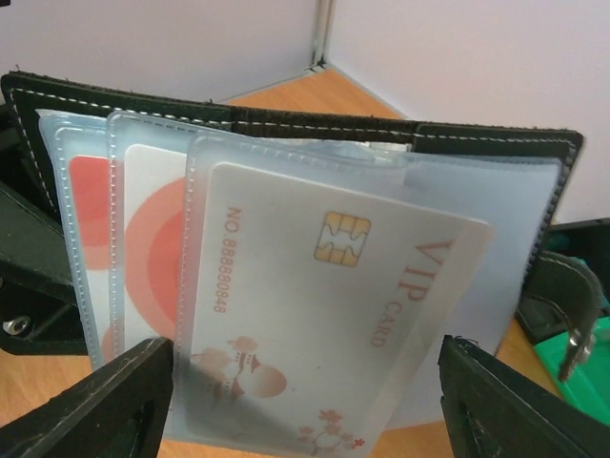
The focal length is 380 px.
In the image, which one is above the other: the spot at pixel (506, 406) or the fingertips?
the fingertips
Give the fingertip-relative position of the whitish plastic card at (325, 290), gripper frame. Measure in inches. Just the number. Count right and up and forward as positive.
0.2, 0.9, -0.1
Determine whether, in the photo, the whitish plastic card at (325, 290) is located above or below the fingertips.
above
